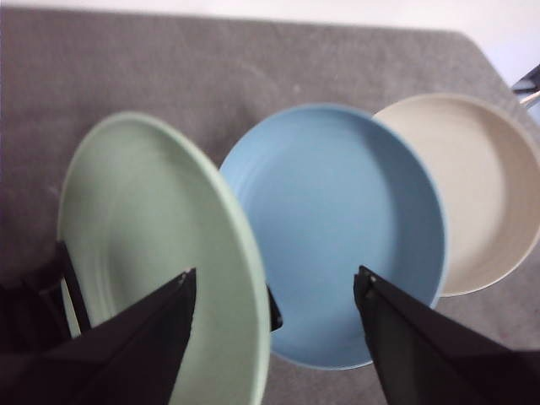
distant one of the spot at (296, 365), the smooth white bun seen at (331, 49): Not visible.
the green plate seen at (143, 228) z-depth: 24.1cm.
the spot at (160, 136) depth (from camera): 19.6cm.
